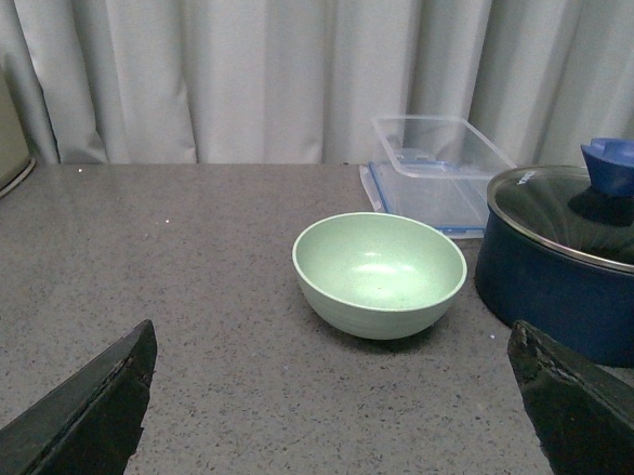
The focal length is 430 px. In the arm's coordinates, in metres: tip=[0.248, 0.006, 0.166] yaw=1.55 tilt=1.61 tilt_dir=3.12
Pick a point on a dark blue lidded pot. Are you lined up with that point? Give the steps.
Dark blue lidded pot: at (564, 263)
Going straight down, the gripper lands: below the image
Offset right in the image: about 0.181 m
Offset up in the image: about 0.179 m
Image right, in the arm's axes = (cos(yaw), sin(yaw)) = (cos(1.55), sin(1.55)) = (0.021, 1.000)
Image up, in the arm's axes = (-sin(yaw), cos(yaw)) = (-1.000, 0.021)
Move = offset right * image right + offset up * image up = 0.181 * (0.021, 1.000) + 0.179 * (-1.000, 0.021) = (-0.175, 0.185) m
New position = tip + move = (0.248, 0.006) + (-0.175, 0.185) = (0.073, 0.191) m
Length of the move = sqrt((-0.175)^2 + 0.185^2) = 0.255 m
Lined up (within 0.02 m)? 0.255 >= 0.02, so no
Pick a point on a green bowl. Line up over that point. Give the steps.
Green bowl: at (380, 274)
Going straight down, the gripper lands: below the image
Offset right in the image: about 0.072 m
Offset up in the image: about 0.261 m
Image right, in the arm's axes = (cos(yaw), sin(yaw)) = (cos(1.55), sin(1.55)) = (0.021, 1.000)
Image up, in the arm's axes = (-sin(yaw), cos(yaw)) = (-1.000, 0.021)
Move = offset right * image right + offset up * image up = 0.072 * (0.021, 1.000) + 0.261 * (-1.000, 0.021) = (-0.259, 0.077) m
New position = tip + move = (0.248, 0.006) + (-0.259, 0.077) = (-0.011, 0.083) m
Length of the move = sqrt((-0.259)^2 + 0.077^2) = 0.270 m
Lined up already (within 0.02 m)? 0.270 >= 0.02, so no
